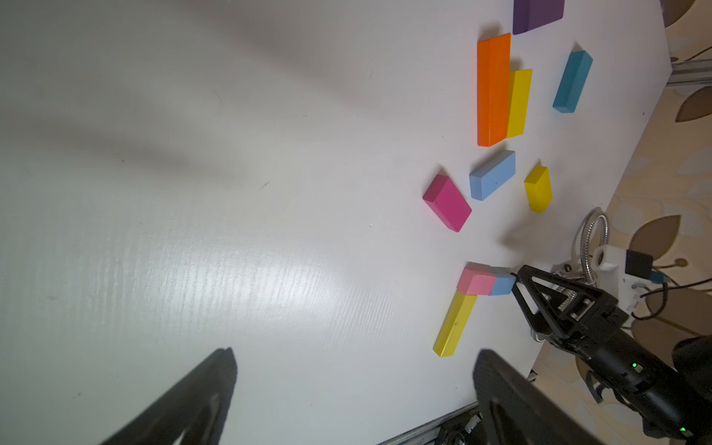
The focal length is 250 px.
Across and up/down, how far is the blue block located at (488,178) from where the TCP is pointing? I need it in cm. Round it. right by 14 cm, up by 1 cm
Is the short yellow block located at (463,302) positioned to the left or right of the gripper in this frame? right
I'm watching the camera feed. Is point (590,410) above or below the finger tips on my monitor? below
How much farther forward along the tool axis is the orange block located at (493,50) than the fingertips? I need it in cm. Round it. 20 cm
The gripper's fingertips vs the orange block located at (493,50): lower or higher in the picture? lower
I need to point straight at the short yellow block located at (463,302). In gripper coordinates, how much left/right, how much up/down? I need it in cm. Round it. right by 14 cm, down by 15 cm
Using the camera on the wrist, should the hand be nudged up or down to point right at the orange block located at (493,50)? up
